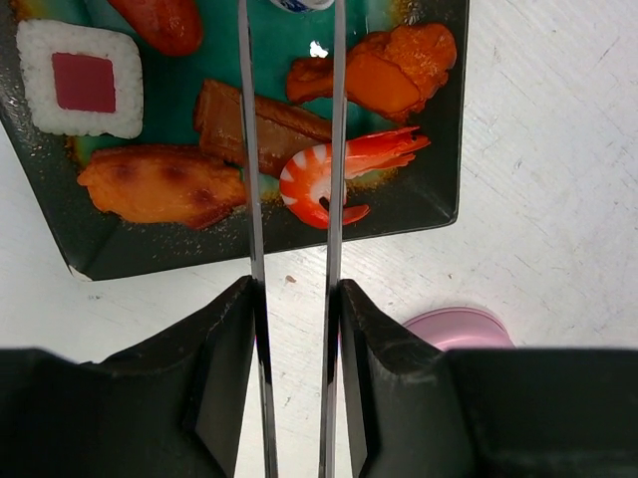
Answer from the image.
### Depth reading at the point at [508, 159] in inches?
About 9.0 inches.

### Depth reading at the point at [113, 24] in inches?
About 6.5 inches.

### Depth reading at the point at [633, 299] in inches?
About 11.4 inches.

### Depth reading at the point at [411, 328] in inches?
About 10.6 inches.

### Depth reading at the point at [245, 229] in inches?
About 8.1 inches.

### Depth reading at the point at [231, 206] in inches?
About 7.8 inches.

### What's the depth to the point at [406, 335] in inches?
About 3.5 inches.

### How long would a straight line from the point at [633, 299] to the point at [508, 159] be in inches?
About 6.6 inches.

